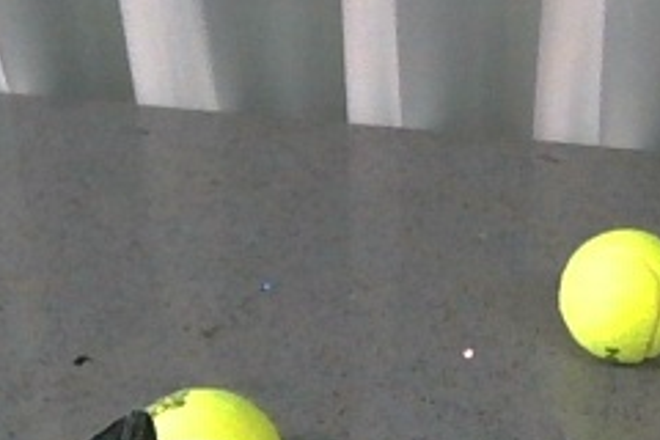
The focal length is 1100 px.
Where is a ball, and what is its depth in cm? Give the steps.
Location: (625, 295)
Edges: (625, 229), (625, 361)
Span in the image = 361 - 229 = 132 px
Actual span: about 6.5 cm
Distance from the camera = focal length * actual span / span in the image = 1100 * 6.5 / 132 = 54.2 cm
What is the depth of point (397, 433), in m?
0.503
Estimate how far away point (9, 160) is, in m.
0.705
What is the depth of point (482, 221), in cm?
67.5
